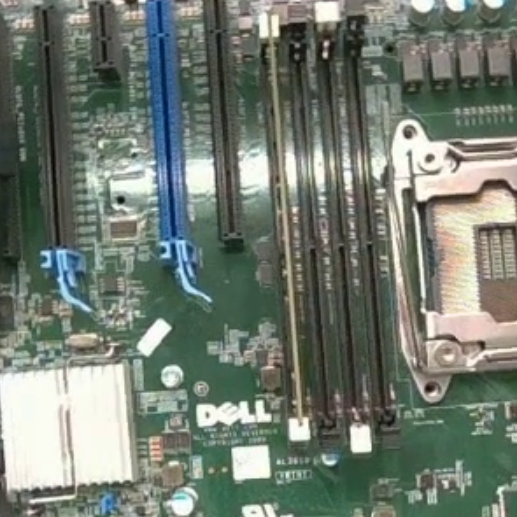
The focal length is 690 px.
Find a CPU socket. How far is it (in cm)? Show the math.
Pixel: (498, 253)
Edge pixels: (490, 139), (508, 368)
Size in pixels = sqrt((508 - 490)^2 + (368 - 139)^2) = 230 px
Actual size: about 8.3 cm
Distance from the camera = focal length * actual size / size in pixels = 690 * 8.3 / 230 = 24.9 cm
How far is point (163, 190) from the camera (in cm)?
24.2
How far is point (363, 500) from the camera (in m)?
0.247
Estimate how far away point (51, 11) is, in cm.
24.6
